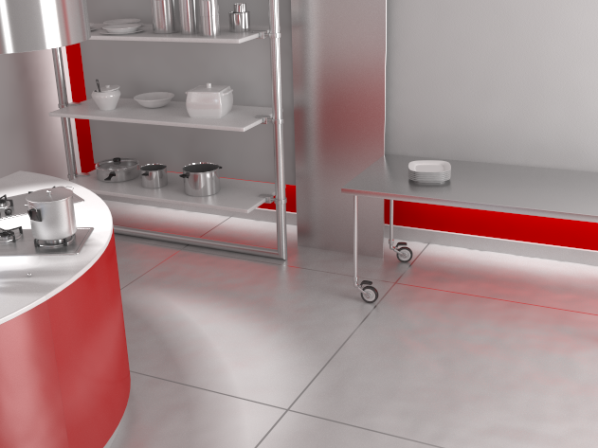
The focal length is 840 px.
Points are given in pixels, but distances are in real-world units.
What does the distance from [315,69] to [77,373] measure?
2.72 meters

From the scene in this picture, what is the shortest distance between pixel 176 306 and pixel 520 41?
2.41 meters

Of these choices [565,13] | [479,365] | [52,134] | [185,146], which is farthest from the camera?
[52,134]

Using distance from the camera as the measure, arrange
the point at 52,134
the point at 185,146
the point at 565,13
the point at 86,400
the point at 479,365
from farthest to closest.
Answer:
the point at 52,134
the point at 185,146
the point at 565,13
the point at 479,365
the point at 86,400

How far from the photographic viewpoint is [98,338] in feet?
10.7

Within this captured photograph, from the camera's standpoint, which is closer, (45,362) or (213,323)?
(45,362)

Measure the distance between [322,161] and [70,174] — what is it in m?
1.87

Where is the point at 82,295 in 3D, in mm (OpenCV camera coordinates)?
(-816, 272, 3120)

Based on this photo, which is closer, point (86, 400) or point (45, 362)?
point (45, 362)

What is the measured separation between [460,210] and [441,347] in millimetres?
1418

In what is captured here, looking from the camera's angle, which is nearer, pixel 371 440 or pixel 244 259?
pixel 371 440

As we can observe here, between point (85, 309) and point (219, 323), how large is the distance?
4.97 ft

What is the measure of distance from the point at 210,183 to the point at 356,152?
94 centimetres

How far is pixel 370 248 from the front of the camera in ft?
17.8

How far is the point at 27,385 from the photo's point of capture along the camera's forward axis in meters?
2.87

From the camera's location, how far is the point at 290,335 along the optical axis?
4.45 metres

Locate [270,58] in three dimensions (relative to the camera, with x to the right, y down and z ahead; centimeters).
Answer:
(-17, -98, 499)

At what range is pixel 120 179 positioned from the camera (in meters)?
5.72

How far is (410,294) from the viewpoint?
4902 millimetres

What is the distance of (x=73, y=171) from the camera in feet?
19.5

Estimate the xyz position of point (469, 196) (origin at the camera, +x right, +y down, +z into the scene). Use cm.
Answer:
(87, -14, 439)

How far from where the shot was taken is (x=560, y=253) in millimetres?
5291

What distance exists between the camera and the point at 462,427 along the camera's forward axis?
3.63 m
